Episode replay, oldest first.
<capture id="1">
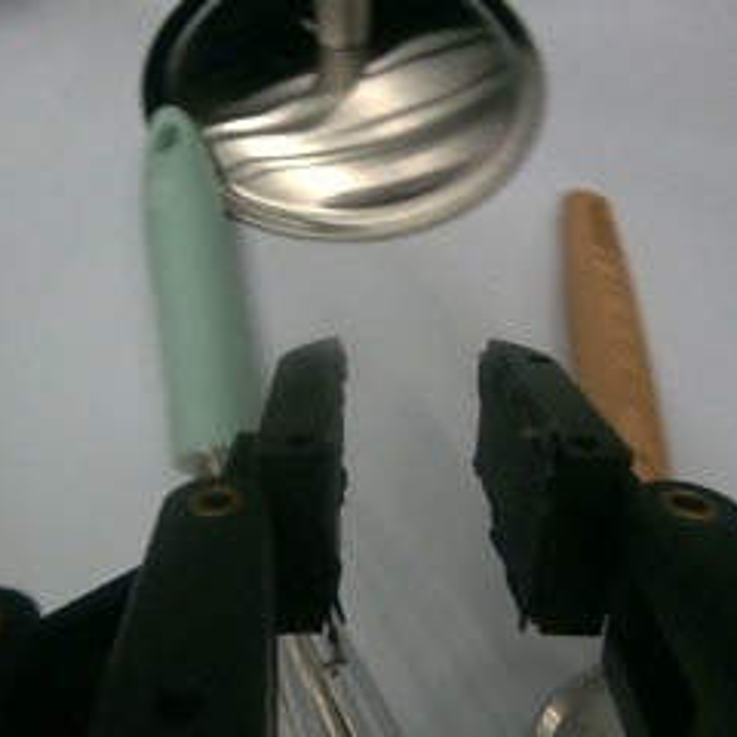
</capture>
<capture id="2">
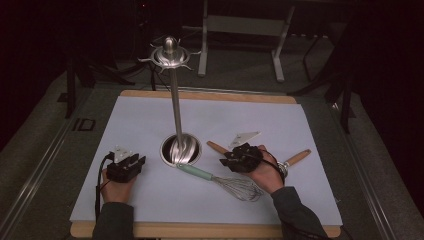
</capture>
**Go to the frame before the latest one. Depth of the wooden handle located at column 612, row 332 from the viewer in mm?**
181

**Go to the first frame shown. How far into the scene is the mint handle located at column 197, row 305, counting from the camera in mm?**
190

